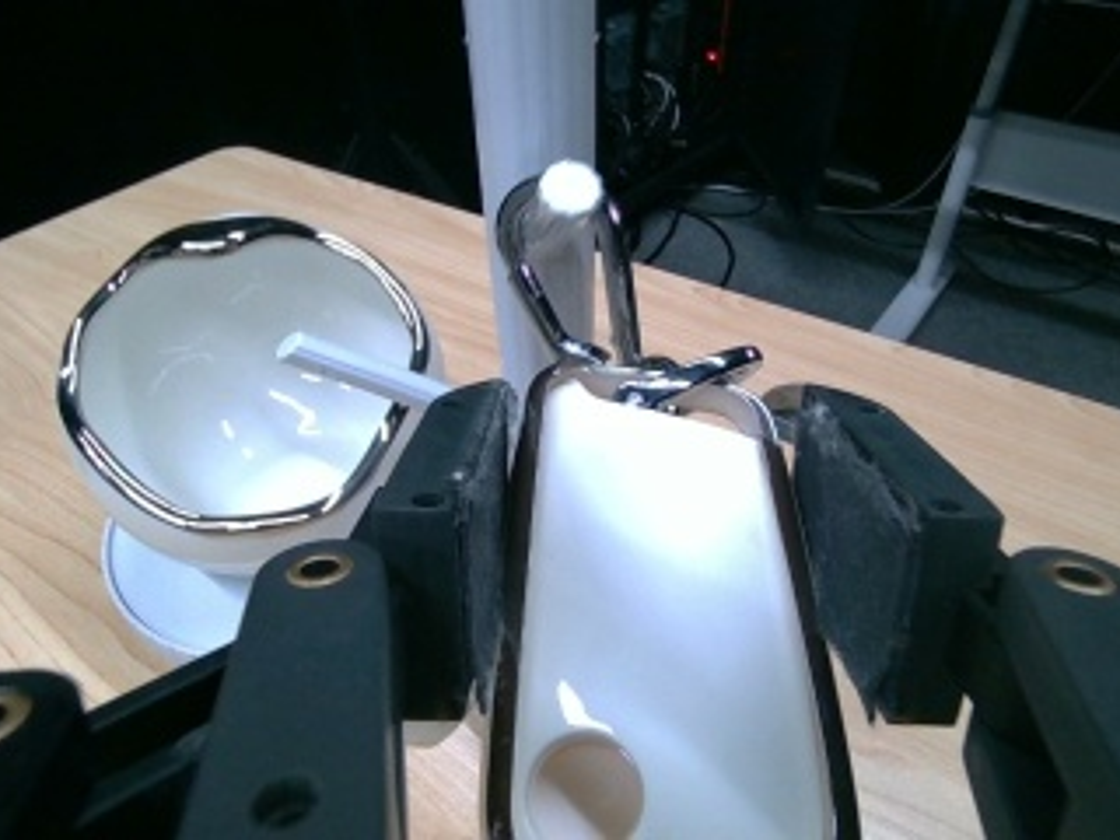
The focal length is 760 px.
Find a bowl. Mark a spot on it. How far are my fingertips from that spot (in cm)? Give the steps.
Where the fingertips would meet: pixel (650, 464), depth ≈ 11.2 cm
Bowl: pixel (232, 446), depth ≈ 31.2 cm
Ahead = object depth - fingertip depth = 31.2 - 11.2 = 20.0 cm
Right of the fingertips ≈ -15.6 cm
Down from the fingertips ≈ 0.5 cm
Total distance = √(ahead² + right² + down²) = √(20.0² + (-15.6)² + 0.5²) = 25.4 cm
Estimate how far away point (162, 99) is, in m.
1.075
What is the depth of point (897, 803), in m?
0.242
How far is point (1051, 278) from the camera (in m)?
1.686
